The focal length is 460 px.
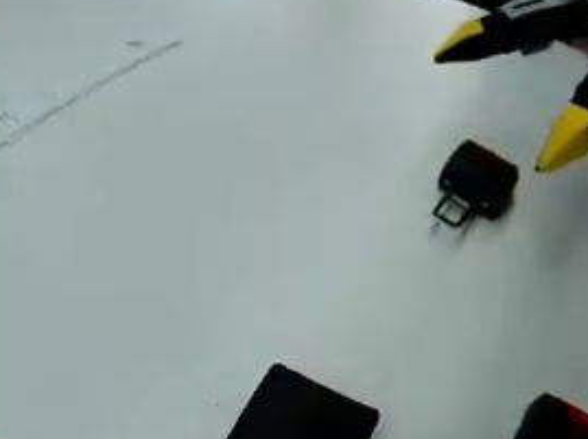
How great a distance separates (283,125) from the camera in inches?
13.84

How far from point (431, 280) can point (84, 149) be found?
256 millimetres

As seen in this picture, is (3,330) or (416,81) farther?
(416,81)

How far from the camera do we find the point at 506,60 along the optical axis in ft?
1.675

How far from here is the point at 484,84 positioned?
449 mm

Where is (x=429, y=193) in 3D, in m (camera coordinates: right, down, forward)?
(0.094, -0.018, 0.310)

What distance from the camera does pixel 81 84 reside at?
38.7 centimetres

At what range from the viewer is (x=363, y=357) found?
219 mm

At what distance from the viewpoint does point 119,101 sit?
0.365m

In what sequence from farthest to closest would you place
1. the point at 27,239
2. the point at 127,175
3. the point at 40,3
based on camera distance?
1. the point at 40,3
2. the point at 127,175
3. the point at 27,239

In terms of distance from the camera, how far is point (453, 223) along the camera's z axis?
284 mm

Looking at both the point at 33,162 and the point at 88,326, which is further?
the point at 33,162

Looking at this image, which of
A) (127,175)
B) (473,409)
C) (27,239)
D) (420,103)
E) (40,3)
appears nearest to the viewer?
(473,409)

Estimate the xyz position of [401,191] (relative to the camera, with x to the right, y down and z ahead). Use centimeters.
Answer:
(7.3, -1.9, 30.9)

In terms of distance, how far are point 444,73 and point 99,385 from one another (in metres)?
0.430

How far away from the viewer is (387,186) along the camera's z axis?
1.020 feet

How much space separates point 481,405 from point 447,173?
0.503 ft

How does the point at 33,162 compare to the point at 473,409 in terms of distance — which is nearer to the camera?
the point at 473,409

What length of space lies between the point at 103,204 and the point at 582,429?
29.5 cm

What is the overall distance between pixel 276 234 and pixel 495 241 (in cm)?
14.3

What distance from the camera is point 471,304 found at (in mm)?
247

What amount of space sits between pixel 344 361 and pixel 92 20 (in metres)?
0.517

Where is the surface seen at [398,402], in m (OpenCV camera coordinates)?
(0.051, 0.085, 0.202)
